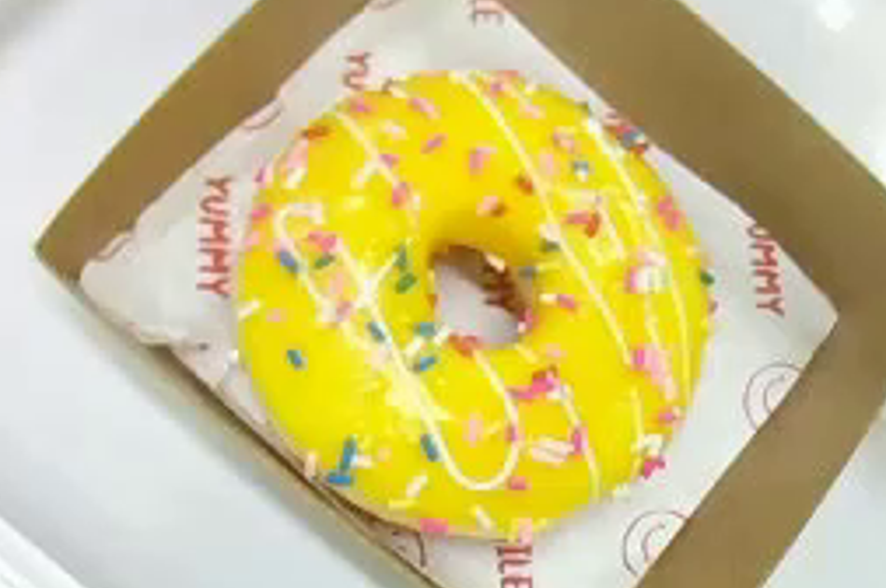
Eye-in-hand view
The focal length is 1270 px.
1. How wide is the yellow donut, so I know how far to open the claw (m)? No need to be exact.
0.09
2. Depth reading at the yellow donut (m)? No need to be exact.
0.23
